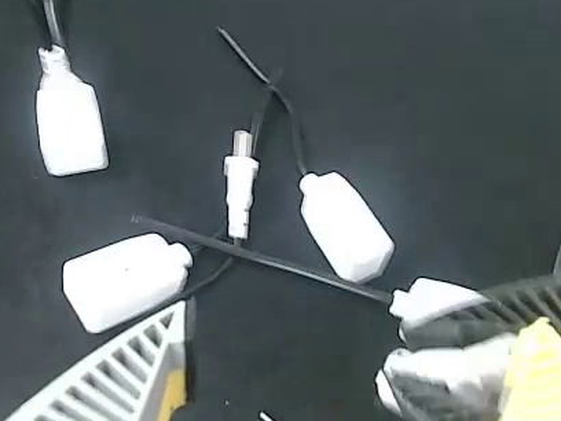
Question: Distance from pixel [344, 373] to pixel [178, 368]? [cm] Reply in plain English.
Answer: Approximately 17.8 centimeters.

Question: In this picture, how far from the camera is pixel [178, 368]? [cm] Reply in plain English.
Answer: That's 11.3 centimeters.

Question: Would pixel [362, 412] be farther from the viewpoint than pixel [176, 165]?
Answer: No

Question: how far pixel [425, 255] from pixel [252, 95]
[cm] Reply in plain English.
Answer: I'd say 12.5 centimeters.

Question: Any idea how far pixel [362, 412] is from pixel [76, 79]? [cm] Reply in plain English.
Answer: That's roughly 21.2 centimeters.

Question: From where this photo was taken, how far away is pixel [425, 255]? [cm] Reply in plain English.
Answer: Its depth is about 31.2 centimeters.

